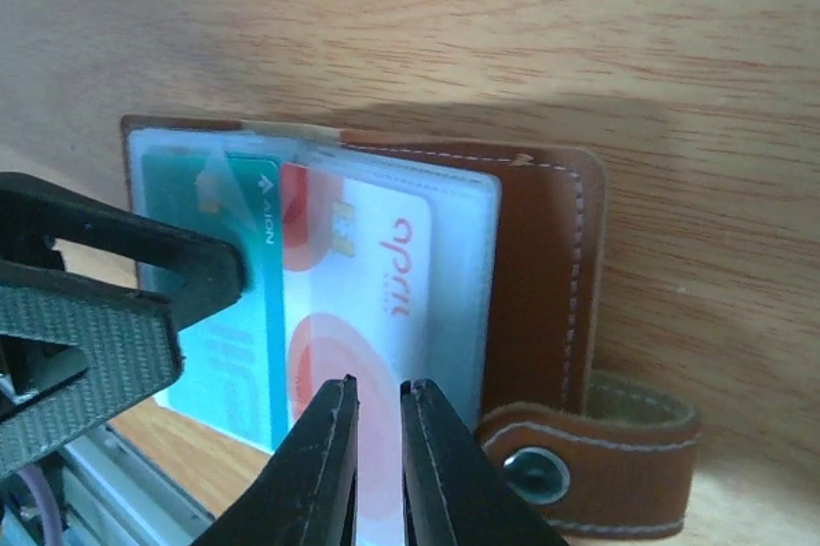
Query: How far away along the pointing direction is the brown leather bifold card holder at column 545, row 275 from the gripper fingertips? Report lengths in cm.
Result: 0.6
Query: Find how much the brown leather bifold card holder at column 545, row 275 is above or below the end effector axis, per the wrist camera. Report lengths in cm. Count down as positive.
Result: -2.4
Query: Which way is the brown leather bifold card holder at column 545, row 275, left or right of the gripper jaws?
Result: right
